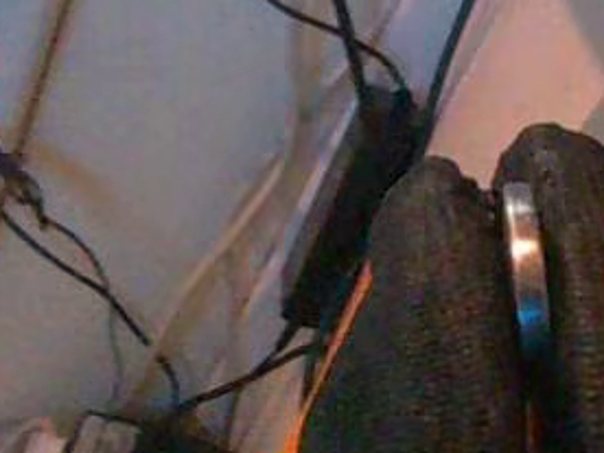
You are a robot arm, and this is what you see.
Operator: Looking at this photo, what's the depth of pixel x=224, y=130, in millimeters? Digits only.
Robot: 499
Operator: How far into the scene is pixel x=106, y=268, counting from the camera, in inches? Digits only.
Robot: 22.3
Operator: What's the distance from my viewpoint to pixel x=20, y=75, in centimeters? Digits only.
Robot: 48.2
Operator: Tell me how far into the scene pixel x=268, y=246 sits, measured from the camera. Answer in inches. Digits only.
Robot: 21.3
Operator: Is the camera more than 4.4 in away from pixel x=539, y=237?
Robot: nope
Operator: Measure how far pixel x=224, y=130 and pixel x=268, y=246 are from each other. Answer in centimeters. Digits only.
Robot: 8.0
